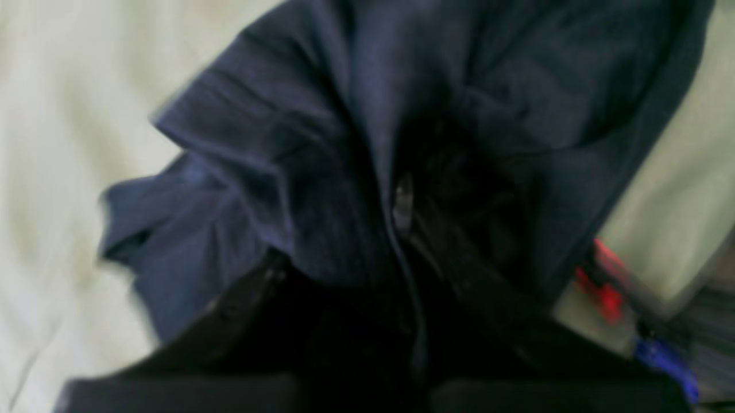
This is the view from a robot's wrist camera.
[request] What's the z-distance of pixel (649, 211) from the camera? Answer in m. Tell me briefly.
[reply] Somewhere near 0.140 m.
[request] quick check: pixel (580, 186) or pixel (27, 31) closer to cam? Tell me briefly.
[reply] Going with pixel (580, 186).
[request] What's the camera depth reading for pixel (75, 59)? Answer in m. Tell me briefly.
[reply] Somewhere near 0.208 m.
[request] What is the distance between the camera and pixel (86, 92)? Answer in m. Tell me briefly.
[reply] Around 0.202 m.
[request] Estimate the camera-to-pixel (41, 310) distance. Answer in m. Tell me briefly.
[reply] That's 0.195 m.
